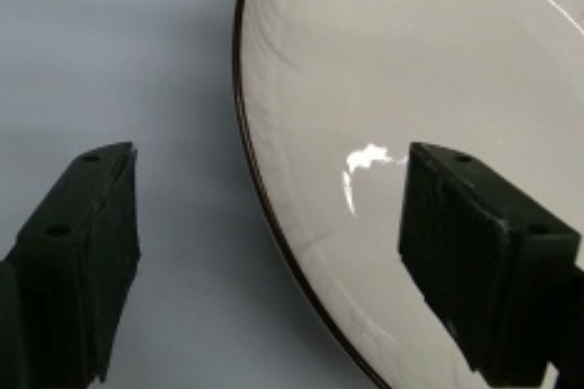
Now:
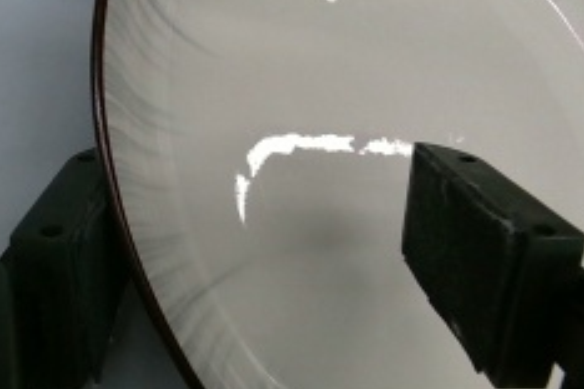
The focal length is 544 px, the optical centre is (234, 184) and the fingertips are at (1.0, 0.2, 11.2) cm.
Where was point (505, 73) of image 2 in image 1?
[536, 85]
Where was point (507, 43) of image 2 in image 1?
[537, 59]
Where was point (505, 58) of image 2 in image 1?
[536, 72]
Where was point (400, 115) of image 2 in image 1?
[451, 123]
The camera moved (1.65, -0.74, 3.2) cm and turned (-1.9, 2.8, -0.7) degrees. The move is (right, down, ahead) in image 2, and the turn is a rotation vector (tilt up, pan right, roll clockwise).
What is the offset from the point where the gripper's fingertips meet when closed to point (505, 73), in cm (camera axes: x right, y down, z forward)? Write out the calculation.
Same point in image 1: (536, 85)
Lens distortion: small
Without the rotation = (536, 85) rotated by (1.9, -2.8, 0.7) degrees = (505, 72)
Shift in y = 72 - 73 = -1 px, too small to triangulate
Estimated depth ≈ 15.1 cm
Right of the camera = (x - centre x) * depth / focal length = (505 - 234) * 15.1 / 544 = 7.5 cm
Down from the camera = (y - centre y) * depth / focal length = (73 - 184) * 15.1 / 544 = -3.1 cm
From the fingertips = (right, down, depth) - fingertips = (7.5, -3.1, 15.1) - (1.0, 0.2, 11.2) = (6.5, -3.3, 3.9) cm
Between the fingers? no
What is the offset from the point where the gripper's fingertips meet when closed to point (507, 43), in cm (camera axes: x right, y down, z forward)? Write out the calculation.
Same point in image 1: (537, 59)
Lens distortion: small
Without the rotation = (537, 59) rotated by (1.9, -2.8, 0.7) degrees = (507, 47)
Shift in y = 47 - 43 = 4 px, too small to triangulate
Estimated depth ≈ 15.3 cm
Right of the camera = (x - centre x) * depth / focal length = (507 - 234) * 15.3 / 544 = 7.7 cm
Down from the camera = (y - centre y) * depth / focal length = (43 - 184) * 15.3 / 544 = -4.0 cm
From the fingertips = (right, down, depth) - fingertips = (7.7, -4.0, 15.3) - (1.0, 0.2, 11.2) = (6.7, -4.2, 4.1) cm
Between the fingers? no
